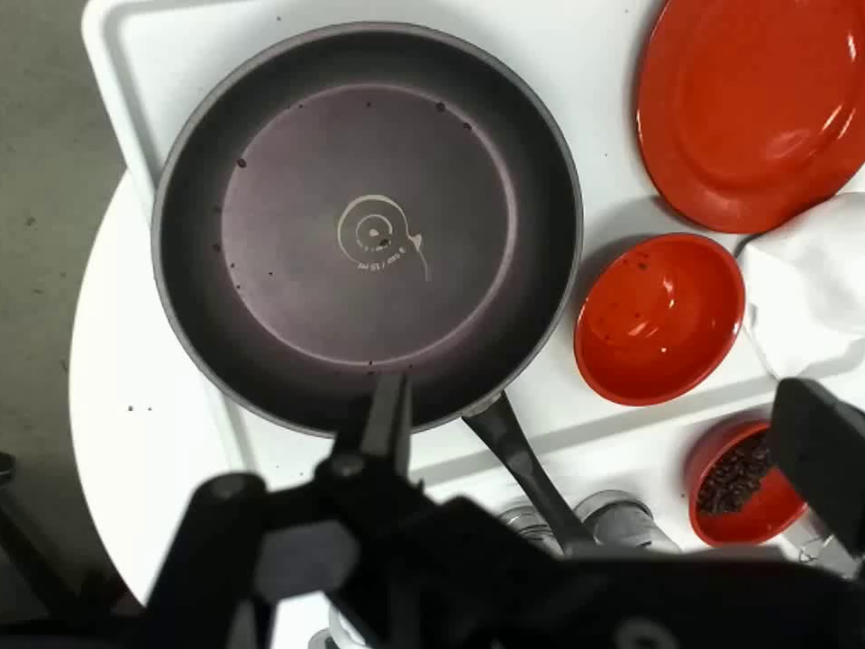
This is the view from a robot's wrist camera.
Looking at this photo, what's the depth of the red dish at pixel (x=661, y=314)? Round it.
63cm
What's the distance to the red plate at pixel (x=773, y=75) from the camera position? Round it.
56cm
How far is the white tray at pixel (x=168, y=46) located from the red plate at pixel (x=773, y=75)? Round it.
48cm
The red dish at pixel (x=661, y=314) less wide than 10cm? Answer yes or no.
No
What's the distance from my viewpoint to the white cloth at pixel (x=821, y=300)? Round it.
64cm
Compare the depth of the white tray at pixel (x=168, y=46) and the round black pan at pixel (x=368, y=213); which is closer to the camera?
The white tray
